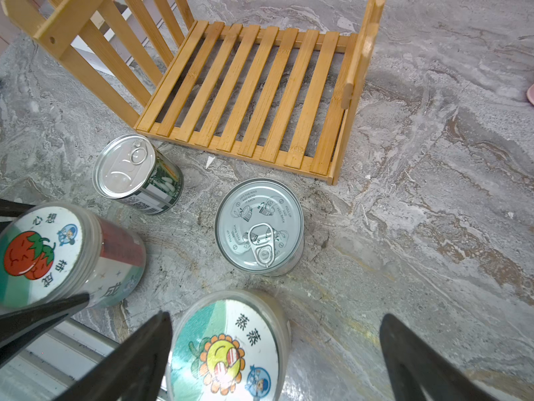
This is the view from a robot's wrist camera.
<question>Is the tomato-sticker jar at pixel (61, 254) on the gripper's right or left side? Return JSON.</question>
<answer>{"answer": "left"}</answer>
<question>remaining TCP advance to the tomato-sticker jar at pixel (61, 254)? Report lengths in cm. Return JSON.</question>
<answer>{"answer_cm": 7.7}</answer>
